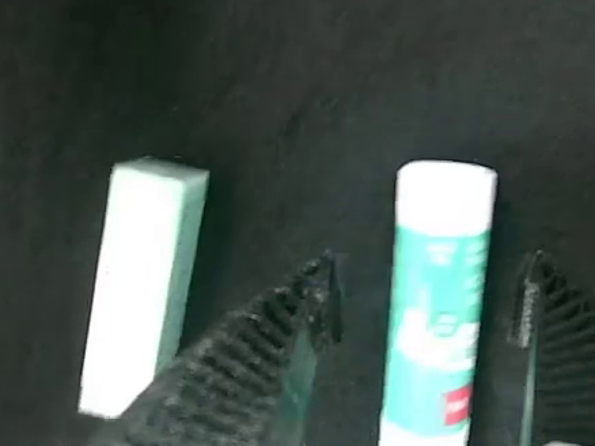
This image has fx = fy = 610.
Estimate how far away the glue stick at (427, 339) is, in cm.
13.4
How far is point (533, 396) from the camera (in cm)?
9.4
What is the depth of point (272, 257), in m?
0.150
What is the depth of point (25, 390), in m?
0.162
